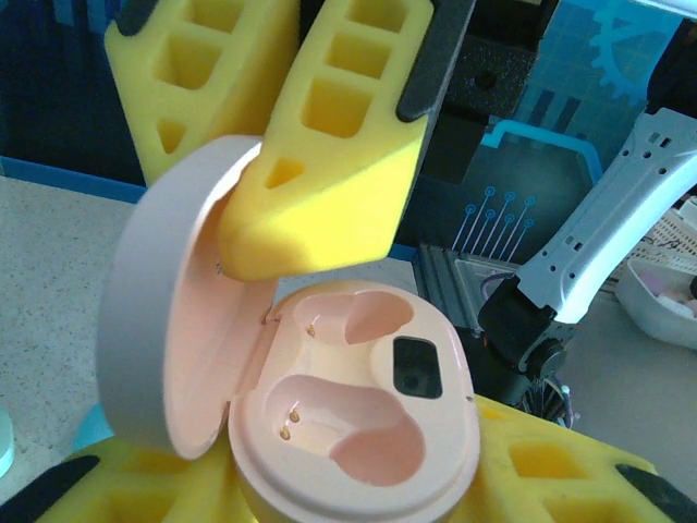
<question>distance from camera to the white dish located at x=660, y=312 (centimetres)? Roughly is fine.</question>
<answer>around 67cm</answer>
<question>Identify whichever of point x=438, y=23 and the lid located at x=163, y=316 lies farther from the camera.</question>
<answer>point x=438, y=23</answer>
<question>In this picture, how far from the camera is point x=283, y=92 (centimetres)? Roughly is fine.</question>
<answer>around 7cm</answer>
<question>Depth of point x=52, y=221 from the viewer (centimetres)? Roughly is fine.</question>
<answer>around 56cm</answer>
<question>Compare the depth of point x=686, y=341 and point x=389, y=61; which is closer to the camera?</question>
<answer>point x=389, y=61</answer>
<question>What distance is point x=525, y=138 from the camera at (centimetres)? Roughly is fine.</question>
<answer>around 65cm</answer>
